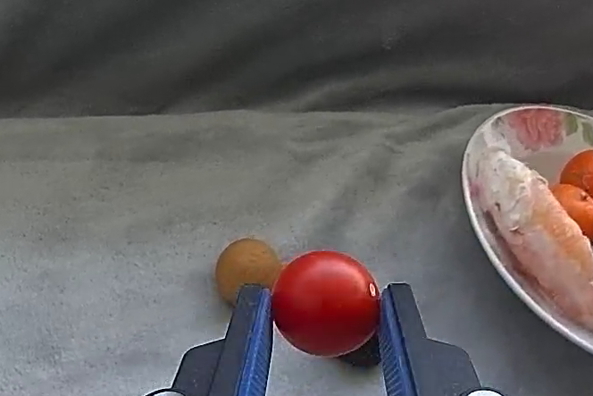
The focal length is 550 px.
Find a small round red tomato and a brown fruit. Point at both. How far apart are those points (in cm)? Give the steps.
Small round red tomato: pixel (324, 292), depth: about 11.9 cm
Brown fruit: pixel (245, 260), depth: about 20.2 cm
Difference across the image: about 3.1 cm
Depth difference = 20.2 - 11.9 = 8.3 cm
Straight-line distance = sqrt(difference across the image^2 + depth difference^2) = sqrt(3.1^2 + 8.3^2) = 8.9 cm
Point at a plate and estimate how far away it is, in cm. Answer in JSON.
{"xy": [542, 135], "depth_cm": 30.6}
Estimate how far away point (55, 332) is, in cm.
17.9
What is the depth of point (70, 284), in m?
0.196
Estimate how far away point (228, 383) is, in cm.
8.5
